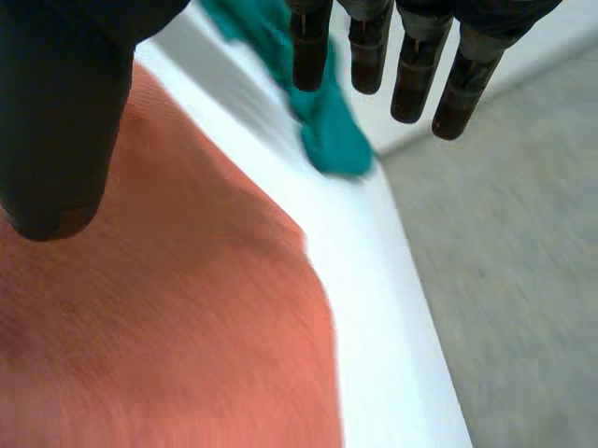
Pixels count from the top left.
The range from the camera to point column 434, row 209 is 0.722 m.
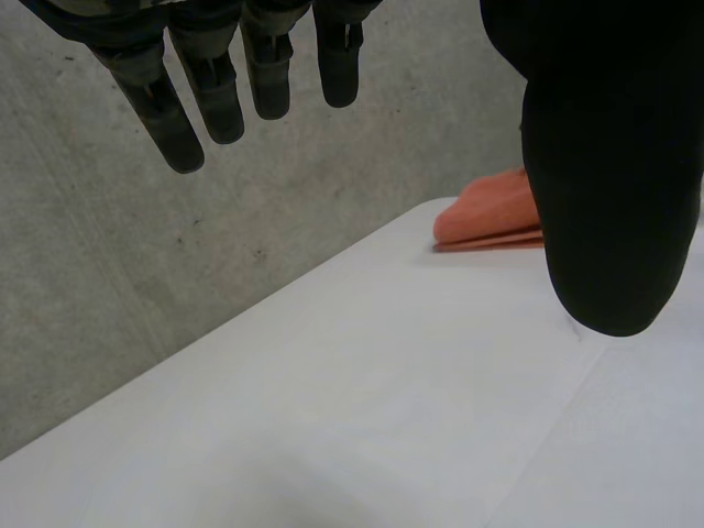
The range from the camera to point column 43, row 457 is 0.503 m.
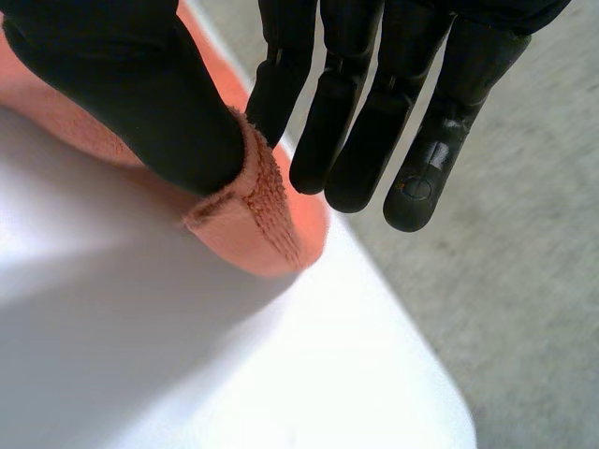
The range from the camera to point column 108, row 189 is 0.224 m.
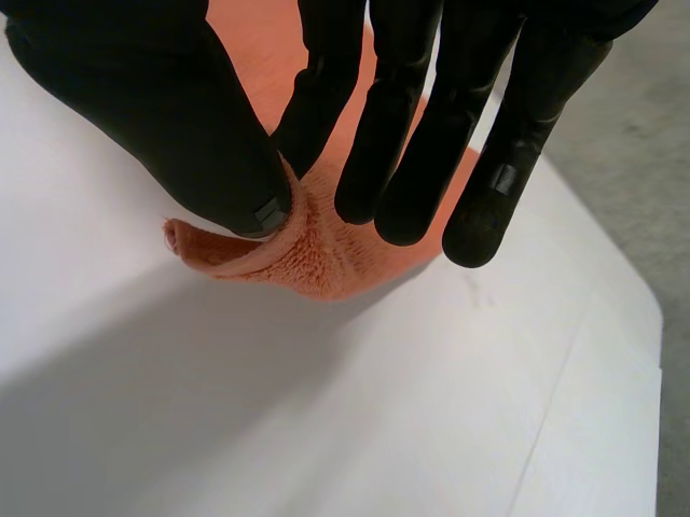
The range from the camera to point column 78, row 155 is 0.209 m.
